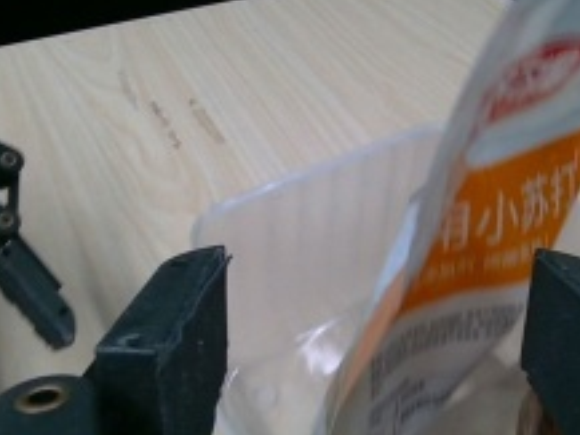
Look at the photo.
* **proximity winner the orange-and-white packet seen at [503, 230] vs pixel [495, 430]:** The orange-and-white packet seen at [503, 230]
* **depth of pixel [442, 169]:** 12.4 centimeters
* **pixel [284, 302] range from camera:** 24.9 centimeters
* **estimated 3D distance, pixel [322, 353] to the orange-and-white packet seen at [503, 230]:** 13.9 centimeters
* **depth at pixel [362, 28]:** 47.0 centimeters
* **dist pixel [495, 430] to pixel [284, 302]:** 10.5 centimeters
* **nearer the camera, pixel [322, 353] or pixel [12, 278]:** Pixel [12, 278]
